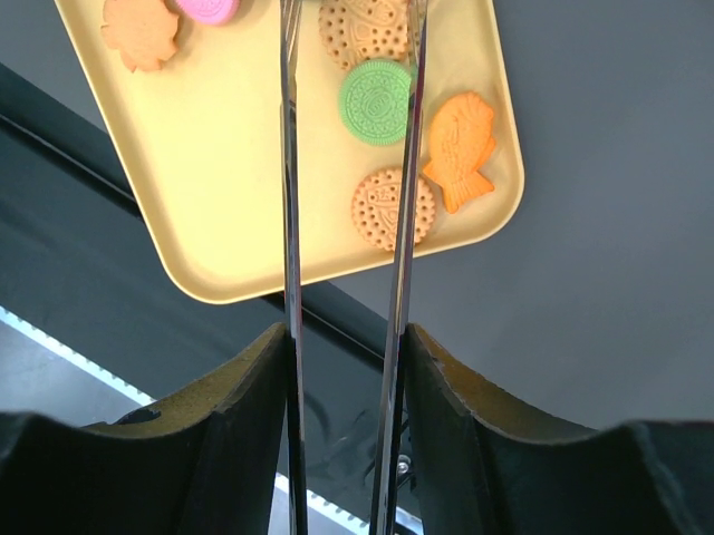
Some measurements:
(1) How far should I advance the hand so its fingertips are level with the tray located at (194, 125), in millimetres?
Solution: Roughly 152 millimetres.
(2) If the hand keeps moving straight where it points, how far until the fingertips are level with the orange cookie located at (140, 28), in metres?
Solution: Roughly 0.168 metres ahead of the tips.
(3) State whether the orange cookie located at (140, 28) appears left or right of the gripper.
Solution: Confirmed: left.
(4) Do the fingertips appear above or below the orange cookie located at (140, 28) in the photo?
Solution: The fingertips appear below the orange cookie located at (140, 28) in the photo.
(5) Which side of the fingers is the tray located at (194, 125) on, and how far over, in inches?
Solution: 3.6 inches to the left to line up with the tray located at (194, 125).
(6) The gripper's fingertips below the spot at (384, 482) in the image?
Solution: No.
